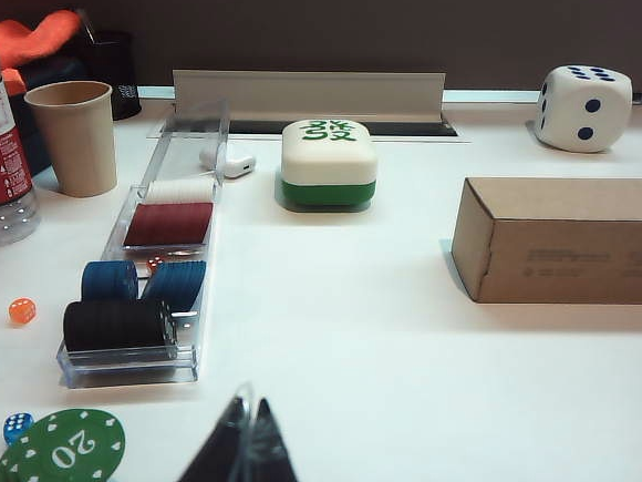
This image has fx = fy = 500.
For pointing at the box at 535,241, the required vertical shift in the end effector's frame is down.
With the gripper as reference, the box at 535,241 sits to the right.
